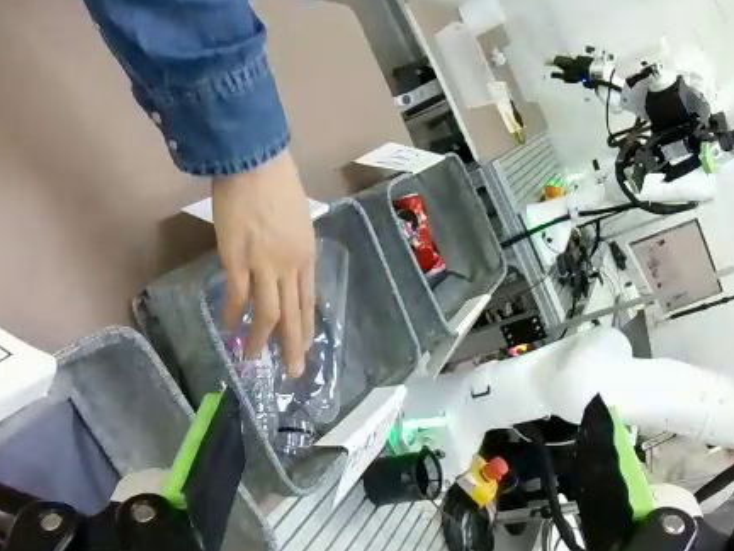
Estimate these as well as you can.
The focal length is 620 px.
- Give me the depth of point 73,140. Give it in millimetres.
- 526 millimetres
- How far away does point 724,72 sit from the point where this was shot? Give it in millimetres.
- 2919 millimetres
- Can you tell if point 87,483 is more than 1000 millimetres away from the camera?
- no
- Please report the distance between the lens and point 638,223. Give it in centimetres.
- 295.5 centimetres
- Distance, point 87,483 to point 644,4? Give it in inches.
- 138.4 inches
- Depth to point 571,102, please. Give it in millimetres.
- 3275 millimetres
